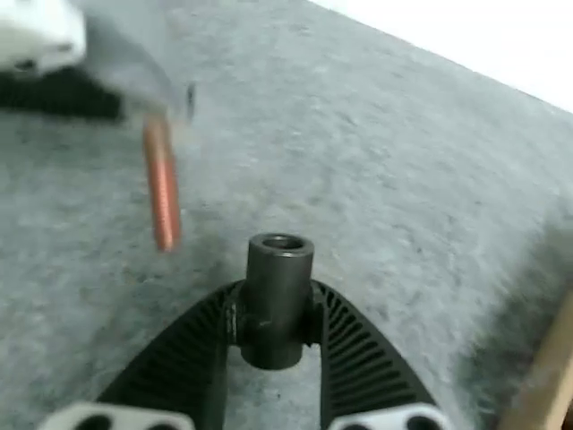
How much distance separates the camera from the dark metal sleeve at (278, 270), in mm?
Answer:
It's about 111 mm away.
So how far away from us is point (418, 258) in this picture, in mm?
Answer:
235 mm from the camera.
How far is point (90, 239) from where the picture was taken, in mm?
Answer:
The depth is 204 mm.
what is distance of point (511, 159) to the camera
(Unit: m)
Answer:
It's about 0.313 m away.
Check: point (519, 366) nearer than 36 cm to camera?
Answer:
Yes
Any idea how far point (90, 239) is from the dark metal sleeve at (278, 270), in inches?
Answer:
~5.3 in
